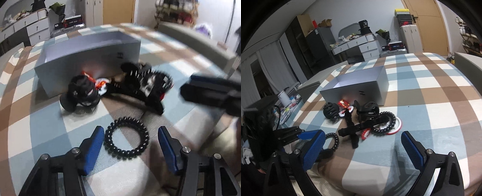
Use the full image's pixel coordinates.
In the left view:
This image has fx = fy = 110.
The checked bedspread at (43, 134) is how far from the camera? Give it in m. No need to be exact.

Along the camera's viewing axis, the checked bedspread at (43, 134) is 0.13 meters out.

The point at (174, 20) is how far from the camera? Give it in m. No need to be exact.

Along the camera's viewing axis, the point at (174, 20) is 1.16 meters out.

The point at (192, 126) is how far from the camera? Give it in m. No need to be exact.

Along the camera's viewing axis, the point at (192, 126) is 0.13 meters out.

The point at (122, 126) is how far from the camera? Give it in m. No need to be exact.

Along the camera's viewing axis, the point at (122, 126) is 0.14 meters out.

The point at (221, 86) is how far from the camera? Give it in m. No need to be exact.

Along the camera's viewing axis, the point at (221, 86) is 0.06 meters out.

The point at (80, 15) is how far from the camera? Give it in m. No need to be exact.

Along the camera's viewing axis, the point at (80, 15) is 1.09 meters out.

